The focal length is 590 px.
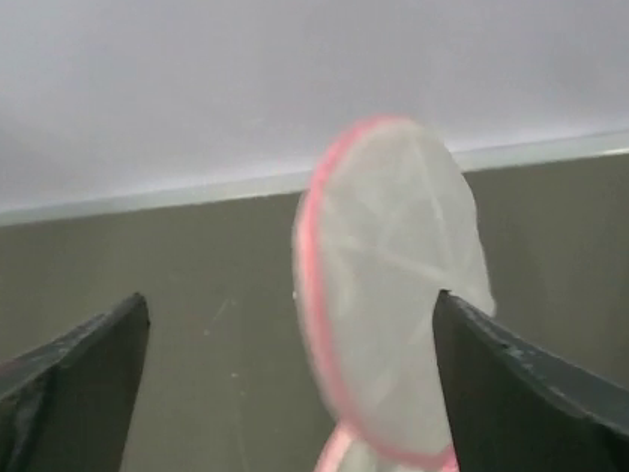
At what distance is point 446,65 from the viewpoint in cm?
50.2

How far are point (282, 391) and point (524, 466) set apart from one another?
0.427m

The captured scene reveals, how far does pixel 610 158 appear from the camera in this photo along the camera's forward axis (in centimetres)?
52.6

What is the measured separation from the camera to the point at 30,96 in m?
0.577

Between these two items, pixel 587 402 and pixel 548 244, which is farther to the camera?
pixel 548 244

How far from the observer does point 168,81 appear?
1.789 ft

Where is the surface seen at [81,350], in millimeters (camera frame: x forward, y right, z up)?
(103, -41, -20)

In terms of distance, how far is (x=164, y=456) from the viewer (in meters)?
0.505

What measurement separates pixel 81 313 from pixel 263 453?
26.4 cm

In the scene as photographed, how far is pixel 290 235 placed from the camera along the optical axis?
588 mm

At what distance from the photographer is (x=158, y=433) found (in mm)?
518

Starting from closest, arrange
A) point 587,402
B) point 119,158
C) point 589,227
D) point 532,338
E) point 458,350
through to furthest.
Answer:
point 587,402 < point 458,350 < point 532,338 < point 589,227 < point 119,158

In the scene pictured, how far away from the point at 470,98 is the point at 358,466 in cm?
32.8

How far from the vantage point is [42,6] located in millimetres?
486

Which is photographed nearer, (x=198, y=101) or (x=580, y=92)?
(x=580, y=92)

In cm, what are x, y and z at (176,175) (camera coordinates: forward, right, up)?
(66.2, -15.6, 6.9)

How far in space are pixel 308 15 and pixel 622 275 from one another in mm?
325

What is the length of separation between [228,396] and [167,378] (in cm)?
6.9

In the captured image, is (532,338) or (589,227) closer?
(532,338)

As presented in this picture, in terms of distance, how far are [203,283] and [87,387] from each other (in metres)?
0.490

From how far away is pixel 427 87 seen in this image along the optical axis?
52.4cm

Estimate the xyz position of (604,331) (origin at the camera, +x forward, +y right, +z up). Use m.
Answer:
(0.449, 0.220, -0.072)

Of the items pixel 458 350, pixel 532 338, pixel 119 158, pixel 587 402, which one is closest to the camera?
pixel 587 402
